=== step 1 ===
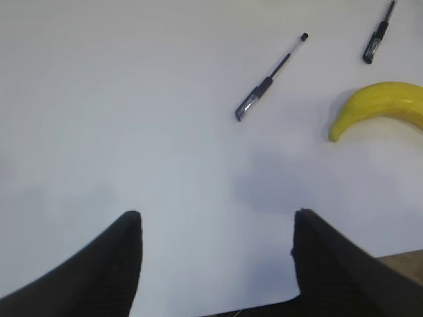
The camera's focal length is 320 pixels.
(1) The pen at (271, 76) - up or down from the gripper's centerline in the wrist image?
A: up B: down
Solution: A
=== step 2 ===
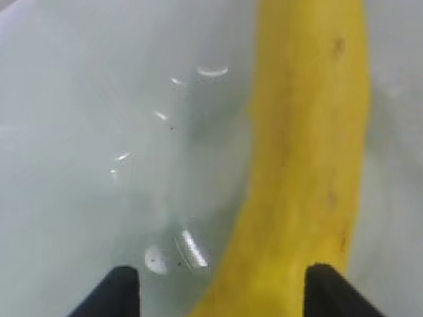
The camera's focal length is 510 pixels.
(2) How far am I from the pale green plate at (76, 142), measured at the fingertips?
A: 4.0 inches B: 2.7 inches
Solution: A
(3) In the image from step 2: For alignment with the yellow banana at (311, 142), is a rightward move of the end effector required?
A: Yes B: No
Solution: A
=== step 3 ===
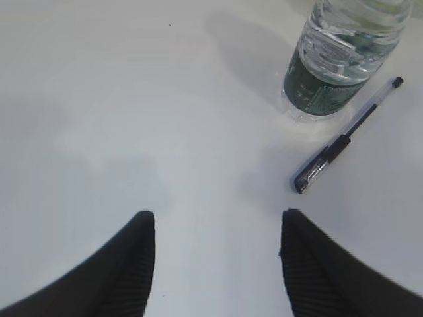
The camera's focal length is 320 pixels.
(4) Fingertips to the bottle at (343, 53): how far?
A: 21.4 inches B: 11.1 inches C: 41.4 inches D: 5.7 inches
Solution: D
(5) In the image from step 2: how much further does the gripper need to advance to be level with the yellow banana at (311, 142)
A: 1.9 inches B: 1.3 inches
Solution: A
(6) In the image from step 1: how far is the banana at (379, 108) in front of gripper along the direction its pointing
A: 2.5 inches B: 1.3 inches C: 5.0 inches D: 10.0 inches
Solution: D
